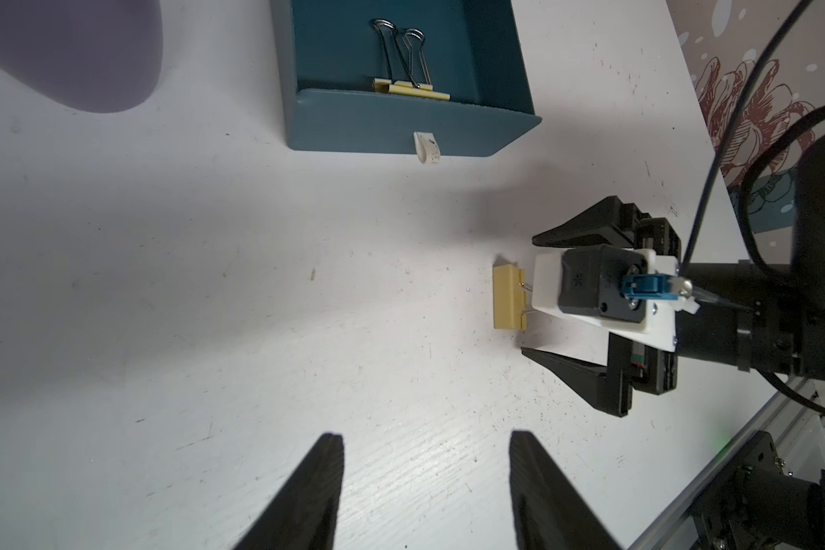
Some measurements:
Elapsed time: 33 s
- whats the distance gripper tips -> the point at pixel (x=396, y=123)
Use inches.
- approximately 7.5 inches
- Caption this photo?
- Robot gripper working at a white table
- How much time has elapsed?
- 33 seconds have elapsed.
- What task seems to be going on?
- A robot arm seems to be picking up a binder clip, perhaps to put it with the others in the teal box.
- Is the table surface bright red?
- No, the table surface is white with scattered marks.
